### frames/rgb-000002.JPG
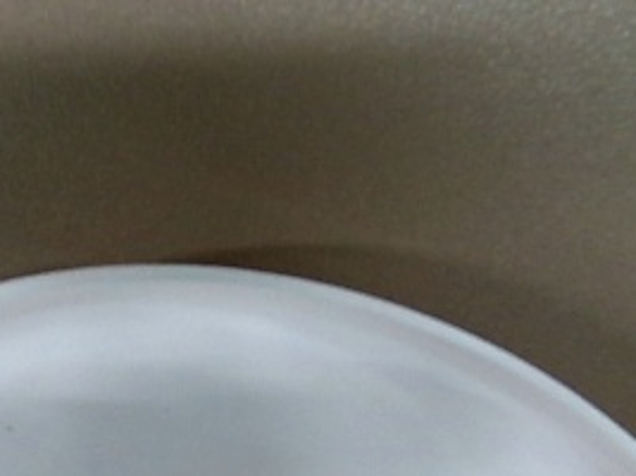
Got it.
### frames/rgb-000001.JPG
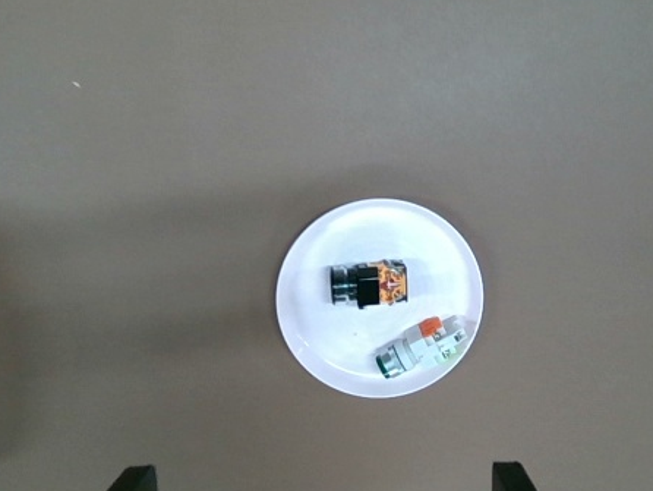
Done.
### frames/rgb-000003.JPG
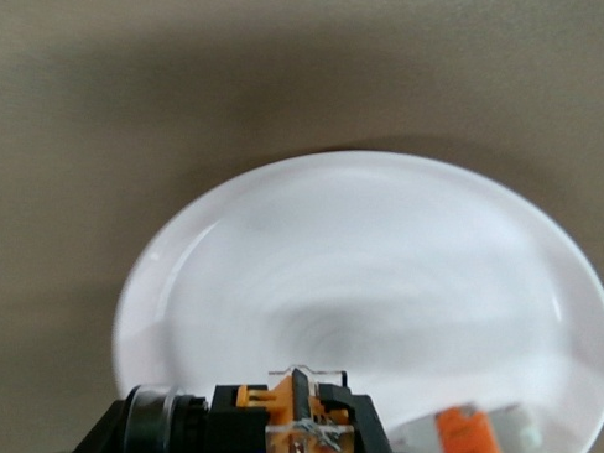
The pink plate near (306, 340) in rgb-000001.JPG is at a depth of 20.6 inches.
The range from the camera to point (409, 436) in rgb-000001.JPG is 21.4 inches.
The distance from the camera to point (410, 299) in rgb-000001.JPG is 20.3 inches.
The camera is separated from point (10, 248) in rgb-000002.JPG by 5.4 inches.
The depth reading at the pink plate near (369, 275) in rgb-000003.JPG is 7.1 inches.
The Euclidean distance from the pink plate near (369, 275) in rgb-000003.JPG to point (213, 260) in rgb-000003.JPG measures 2.3 inches.
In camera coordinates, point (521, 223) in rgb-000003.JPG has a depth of 6.5 inches.
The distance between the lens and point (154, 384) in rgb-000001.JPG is 21.3 inches.
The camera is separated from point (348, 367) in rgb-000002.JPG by 5.3 inches.
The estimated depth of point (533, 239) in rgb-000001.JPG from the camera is 19.9 inches.
